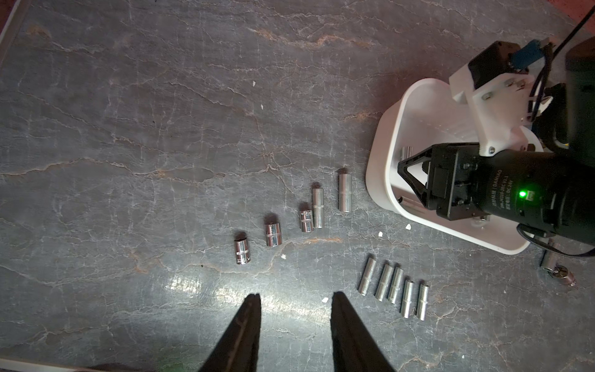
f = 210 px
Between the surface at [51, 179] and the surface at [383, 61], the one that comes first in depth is the surface at [51, 179].
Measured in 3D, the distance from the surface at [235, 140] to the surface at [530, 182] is 27.5 centimeters.
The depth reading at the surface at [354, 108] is 29.9 centimeters.
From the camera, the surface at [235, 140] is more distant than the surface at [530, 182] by 10.5 centimeters.
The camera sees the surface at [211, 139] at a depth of 25.3 centimeters.
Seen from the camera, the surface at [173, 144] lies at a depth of 24.3 centimeters.
